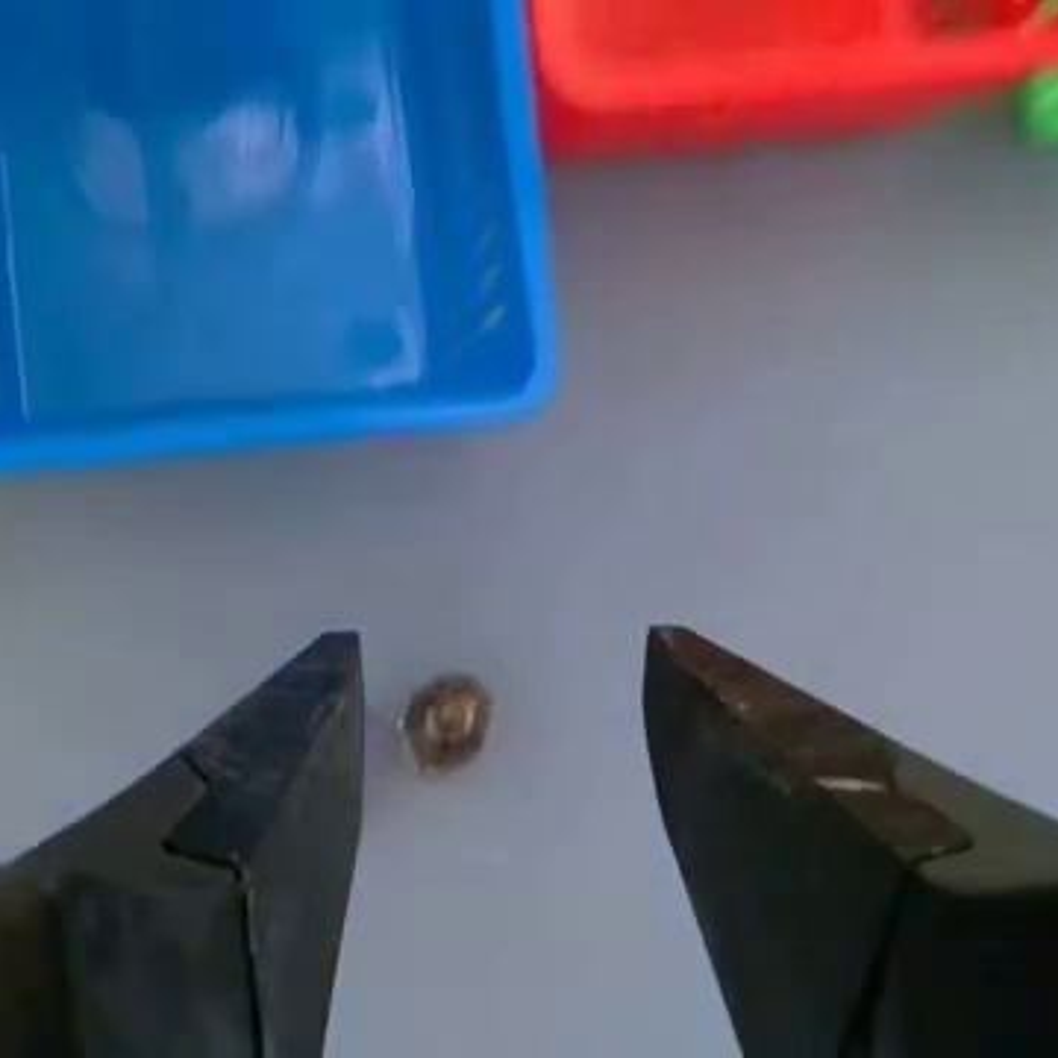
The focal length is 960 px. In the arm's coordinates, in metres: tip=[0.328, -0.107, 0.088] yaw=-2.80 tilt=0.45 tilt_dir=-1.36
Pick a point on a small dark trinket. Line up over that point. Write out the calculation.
Small dark trinket: pixel (445, 721)
Where the gripper would land: (430, 654)
Offset right in the image: about 0.003 m
Offset up in the image: about -0.014 m
Image right, in the arm's axes = (cos(yaw), sin(yaw)) = (cos(-2.80), sin(-2.80)) = (-0.942, -0.335)
Image up, in the arm's axes = (-sin(yaw), cos(yaw)) = (0.335, -0.942)
Move = offset right * image right + offset up * image up = 0.003 * (-0.942, -0.335) + (-0.014) * (0.335, -0.942) = (-0.008, 0.012) m
Goal = tip + move = (0.328, -0.107) + (-0.008, 0.012) = (0.320, -0.095) m
Length of the move = sqrt((-0.008)^2 + 0.012^2) = 0.014 m
Lined up to begin with (within 0.02 m)? 0.014 < 0.02, so yes
